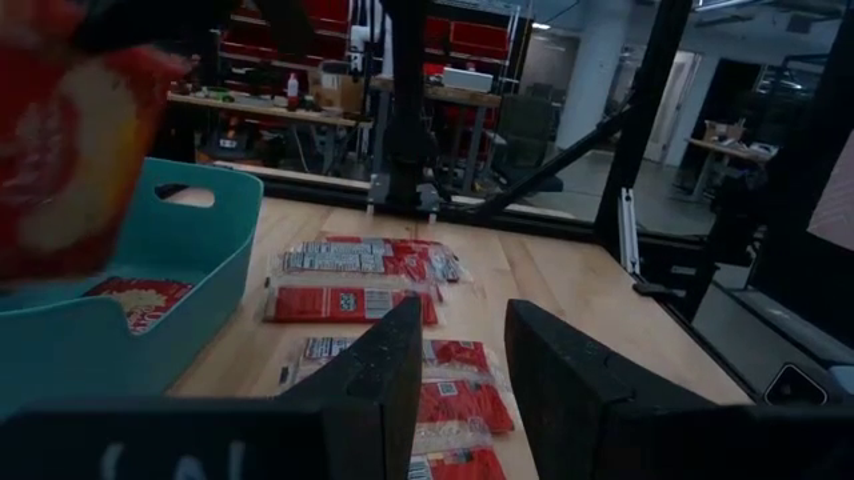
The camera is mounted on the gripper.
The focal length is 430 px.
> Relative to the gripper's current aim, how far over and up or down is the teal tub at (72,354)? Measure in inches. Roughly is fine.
Go 7 inches left and 3 inches down.
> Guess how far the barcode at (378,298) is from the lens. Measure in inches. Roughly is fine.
Approximately 18 inches.
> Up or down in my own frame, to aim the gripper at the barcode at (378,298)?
Shift down.
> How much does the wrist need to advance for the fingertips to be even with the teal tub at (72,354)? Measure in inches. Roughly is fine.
About 3 inches, forward only.
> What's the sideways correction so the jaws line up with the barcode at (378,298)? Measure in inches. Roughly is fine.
3 inches left, more or less.
